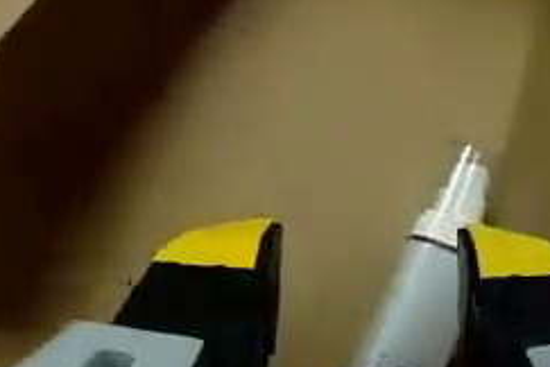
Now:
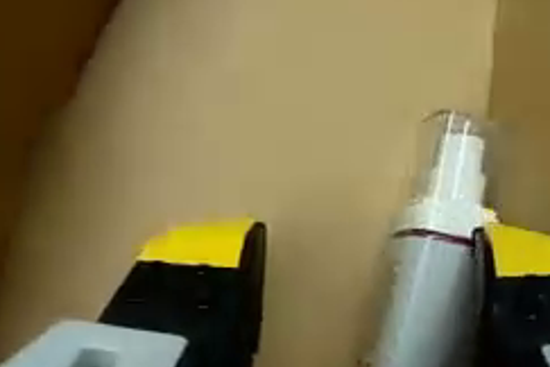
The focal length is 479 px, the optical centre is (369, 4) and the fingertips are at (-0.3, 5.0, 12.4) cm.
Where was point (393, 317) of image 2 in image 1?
[383, 309]
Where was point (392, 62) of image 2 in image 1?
[430, 101]
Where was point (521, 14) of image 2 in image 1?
[542, 69]
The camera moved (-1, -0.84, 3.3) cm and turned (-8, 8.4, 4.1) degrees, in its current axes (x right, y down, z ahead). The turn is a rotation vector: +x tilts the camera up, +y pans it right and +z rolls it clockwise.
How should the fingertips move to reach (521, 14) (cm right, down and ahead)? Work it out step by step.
In image 1: (542, 69)
Lens distortion: too large to triangulate
Estimated depth ≈ 17.0 cm
Right of the camera ≈ 5.6 cm
Down from the camera ≈ 0.4 cm
From the fingertips = (right, down, depth) − fingertips = (5.6, 0.4, 17.0) − (-0.3, 5.0, 12.4) = (5.9, -4.6, 4.6) cm
Between the fingers? no
